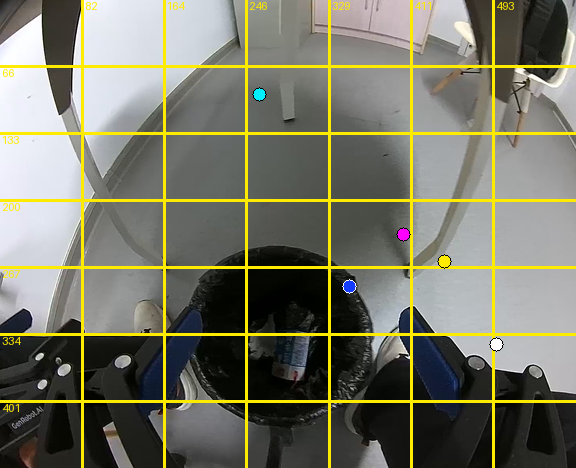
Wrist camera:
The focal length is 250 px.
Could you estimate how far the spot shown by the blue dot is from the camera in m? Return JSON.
{"value_m": 0.319}

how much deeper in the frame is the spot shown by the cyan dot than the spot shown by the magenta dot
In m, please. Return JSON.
{"value_m": 0.318}

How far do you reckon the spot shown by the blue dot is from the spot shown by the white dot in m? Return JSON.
{"value_m": 0.570}

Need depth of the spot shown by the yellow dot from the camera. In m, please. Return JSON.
{"value_m": 0.573}

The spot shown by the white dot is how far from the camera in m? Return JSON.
{"value_m": 0.451}

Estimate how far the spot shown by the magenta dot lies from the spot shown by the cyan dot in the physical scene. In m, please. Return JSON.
{"value_m": 0.808}

